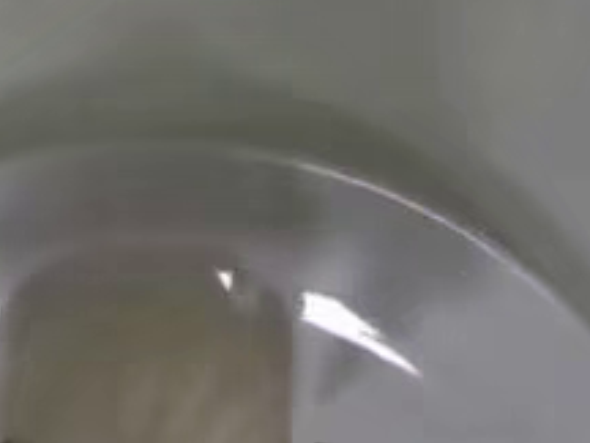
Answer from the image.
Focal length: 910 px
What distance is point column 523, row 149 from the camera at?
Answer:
That's 0.283 meters.
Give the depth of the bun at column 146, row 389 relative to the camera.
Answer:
About 0.227 meters from the camera.
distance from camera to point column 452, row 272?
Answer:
It's 0.257 meters away.
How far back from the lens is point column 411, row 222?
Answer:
It's roughly 0.251 meters from the lens.
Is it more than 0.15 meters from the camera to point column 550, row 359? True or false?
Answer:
true
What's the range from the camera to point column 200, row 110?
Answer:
Roughly 0.254 meters.
